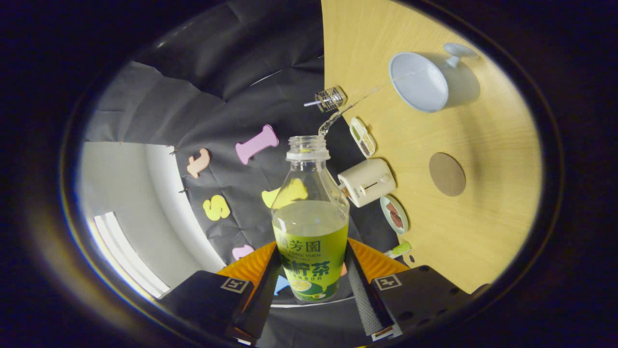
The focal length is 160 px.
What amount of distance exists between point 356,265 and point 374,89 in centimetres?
45.1

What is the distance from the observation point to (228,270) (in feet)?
0.236

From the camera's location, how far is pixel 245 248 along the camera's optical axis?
37.83 inches

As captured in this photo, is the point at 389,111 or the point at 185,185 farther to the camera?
the point at 185,185

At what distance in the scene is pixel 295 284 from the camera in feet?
0.350

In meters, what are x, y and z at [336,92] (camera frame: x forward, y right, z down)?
(0.552, 0.095, -0.408)

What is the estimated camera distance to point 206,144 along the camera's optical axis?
912 millimetres

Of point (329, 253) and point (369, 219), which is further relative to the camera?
point (369, 219)

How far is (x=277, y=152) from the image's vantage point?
85.5cm

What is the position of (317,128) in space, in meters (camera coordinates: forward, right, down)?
(0.798, 0.024, -0.301)

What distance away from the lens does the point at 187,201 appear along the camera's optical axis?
1035mm

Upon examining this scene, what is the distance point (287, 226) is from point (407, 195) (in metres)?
0.599

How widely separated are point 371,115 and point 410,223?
597 mm

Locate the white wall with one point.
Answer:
(126, 193)

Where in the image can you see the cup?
(424, 82)

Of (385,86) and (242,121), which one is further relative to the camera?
(242,121)

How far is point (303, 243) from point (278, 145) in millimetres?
822

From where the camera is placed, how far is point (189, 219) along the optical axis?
1.057 metres

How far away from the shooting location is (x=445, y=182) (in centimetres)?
25.5
